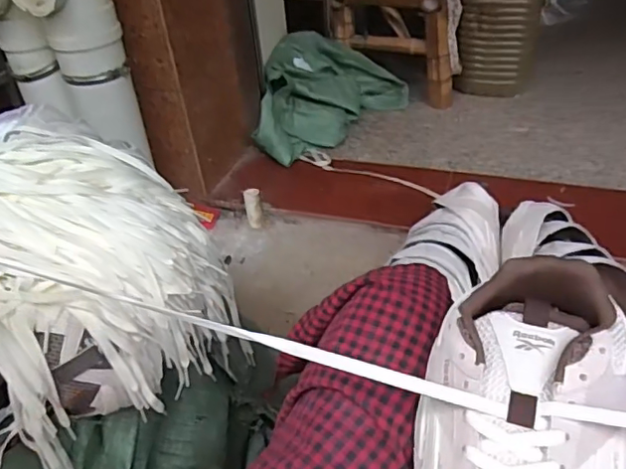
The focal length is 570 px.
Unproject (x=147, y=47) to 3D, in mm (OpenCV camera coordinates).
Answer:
(-293, -332, 1010)

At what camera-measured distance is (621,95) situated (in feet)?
4.418

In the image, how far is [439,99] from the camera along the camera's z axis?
54.58 inches

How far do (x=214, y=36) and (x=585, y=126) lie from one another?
0.824 m

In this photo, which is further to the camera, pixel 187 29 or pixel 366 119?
pixel 366 119

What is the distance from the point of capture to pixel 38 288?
467mm

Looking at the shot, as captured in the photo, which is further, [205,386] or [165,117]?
[165,117]

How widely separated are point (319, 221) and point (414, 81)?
0.560 metres

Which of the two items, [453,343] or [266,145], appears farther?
[266,145]

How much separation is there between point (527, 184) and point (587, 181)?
0.127 m

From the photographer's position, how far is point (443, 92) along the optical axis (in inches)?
53.96

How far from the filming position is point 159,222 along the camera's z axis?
1.720 ft

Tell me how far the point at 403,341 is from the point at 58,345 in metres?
0.271

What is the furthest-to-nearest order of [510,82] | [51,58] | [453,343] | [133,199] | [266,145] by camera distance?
[510,82] > [266,145] > [51,58] > [133,199] > [453,343]

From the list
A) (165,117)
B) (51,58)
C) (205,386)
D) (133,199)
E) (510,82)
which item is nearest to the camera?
(133,199)

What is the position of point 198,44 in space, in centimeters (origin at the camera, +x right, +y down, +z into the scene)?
(-21.6, -35.8, 107.3)

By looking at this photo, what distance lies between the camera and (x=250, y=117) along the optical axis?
4.145ft

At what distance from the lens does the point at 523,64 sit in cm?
137.5

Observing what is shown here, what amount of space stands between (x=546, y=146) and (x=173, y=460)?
982 mm

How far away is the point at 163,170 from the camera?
45.19 inches

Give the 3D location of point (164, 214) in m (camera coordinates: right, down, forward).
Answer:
(-0.140, -0.019, 0.536)

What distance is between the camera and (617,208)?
3.418 ft

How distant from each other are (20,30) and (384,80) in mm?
847
